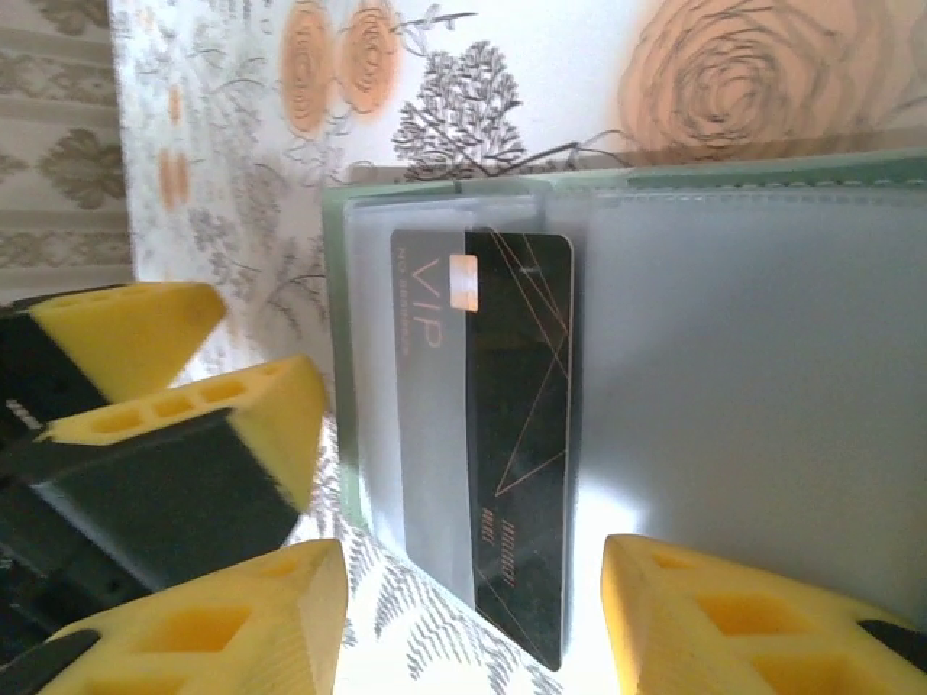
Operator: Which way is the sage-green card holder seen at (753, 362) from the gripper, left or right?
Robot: Right.
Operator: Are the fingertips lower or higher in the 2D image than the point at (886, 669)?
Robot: Higher.
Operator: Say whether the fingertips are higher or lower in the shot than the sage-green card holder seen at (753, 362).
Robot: Lower.
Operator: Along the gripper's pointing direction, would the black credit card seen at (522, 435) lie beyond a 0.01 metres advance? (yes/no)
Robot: Yes.
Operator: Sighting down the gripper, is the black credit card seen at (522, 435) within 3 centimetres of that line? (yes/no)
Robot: Yes.
